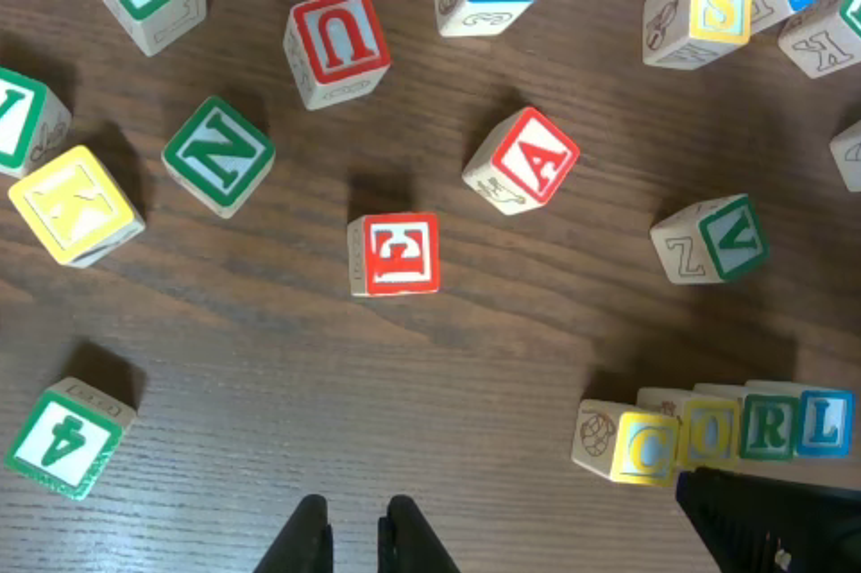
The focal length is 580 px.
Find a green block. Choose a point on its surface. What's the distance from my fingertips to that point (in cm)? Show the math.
Where the fingertips would meet: at (345, 528), depth ≈ 9.5 cm
Green block: at (734, 240), depth ≈ 24.9 cm
Forward = object depth − fingertip depth = 24.9 − 9.5 = 15.4 cm
Right of the fingertips ≈ 16.6 cm
Down from the fingertips ≈ -6.9 cm
Total distance = √(forward² + right² + down²) = √(15.4² + 16.6² + (-6.9)²) = 23.7 cm
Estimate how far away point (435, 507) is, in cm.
25.9
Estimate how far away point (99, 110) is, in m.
0.223
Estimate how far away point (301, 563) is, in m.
0.070
